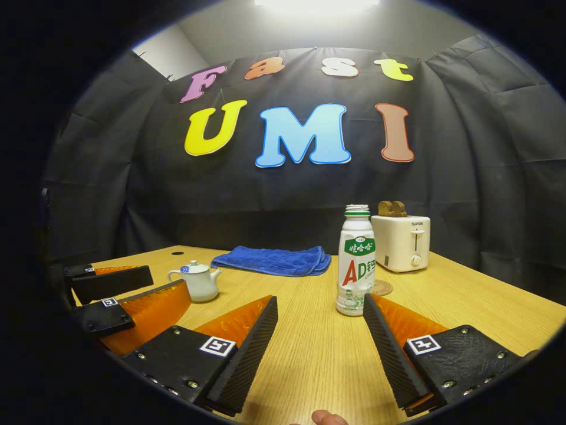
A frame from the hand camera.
Depth-wise, the spot at pixel (270, 147) exceeds the table @ (318, 354) by 502 mm.
Of the teapot @ (198, 281) and the blue towel @ (274, 261), the one farther from the camera is the blue towel.
The camera sees the spot at pixel (280, 285) at a depth of 406 mm.
In this image, the spot at pixel (310, 172) is behind the spot at pixel (319, 278) by roughly 203 mm.
The z-distance from the camera to the spot at pixel (415, 115) is 560 mm.
